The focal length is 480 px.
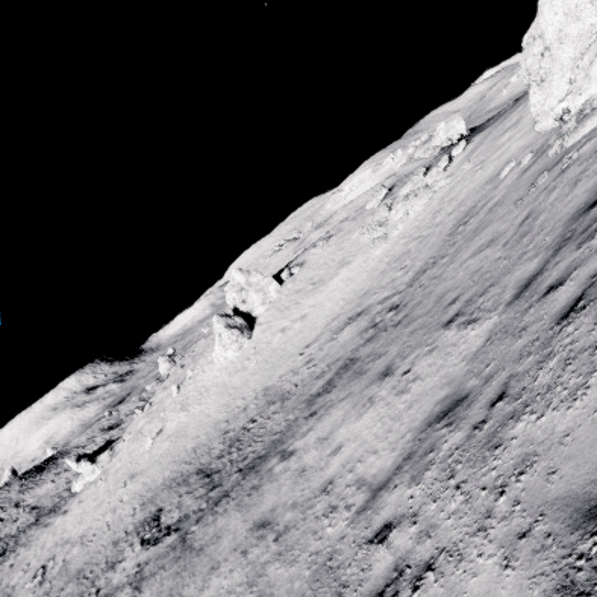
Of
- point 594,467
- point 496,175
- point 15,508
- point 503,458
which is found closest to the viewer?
point 594,467

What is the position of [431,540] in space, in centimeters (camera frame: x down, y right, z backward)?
(267, 148, -522)

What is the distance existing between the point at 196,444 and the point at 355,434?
52.0 feet

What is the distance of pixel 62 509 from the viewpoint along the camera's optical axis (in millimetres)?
38982

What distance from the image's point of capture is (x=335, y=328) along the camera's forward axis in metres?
21.0

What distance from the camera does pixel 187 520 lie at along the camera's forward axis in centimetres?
1665

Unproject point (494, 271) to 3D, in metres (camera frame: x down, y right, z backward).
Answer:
(-0.54, 4.11, -9.72)

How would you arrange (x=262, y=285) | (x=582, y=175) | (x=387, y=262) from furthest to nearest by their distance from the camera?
(x=262, y=285) → (x=387, y=262) → (x=582, y=175)

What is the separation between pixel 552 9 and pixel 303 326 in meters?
17.0

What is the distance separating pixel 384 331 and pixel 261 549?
711 cm

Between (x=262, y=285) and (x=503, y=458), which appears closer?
(x=503, y=458)

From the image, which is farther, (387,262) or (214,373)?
(214,373)

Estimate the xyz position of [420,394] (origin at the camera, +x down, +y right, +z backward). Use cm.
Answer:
(176, 225, -864)

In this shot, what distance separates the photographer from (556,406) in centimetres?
466

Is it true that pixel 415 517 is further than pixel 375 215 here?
No

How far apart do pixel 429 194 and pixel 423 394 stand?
53.8ft

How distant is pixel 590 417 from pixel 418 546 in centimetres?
247

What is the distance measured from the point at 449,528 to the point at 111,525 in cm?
2277

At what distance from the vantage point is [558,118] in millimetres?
13142

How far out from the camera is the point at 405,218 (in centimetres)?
2390

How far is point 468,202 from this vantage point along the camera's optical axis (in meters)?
17.2

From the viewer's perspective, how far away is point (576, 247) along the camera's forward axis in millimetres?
6907

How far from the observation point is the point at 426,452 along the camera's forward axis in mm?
6806
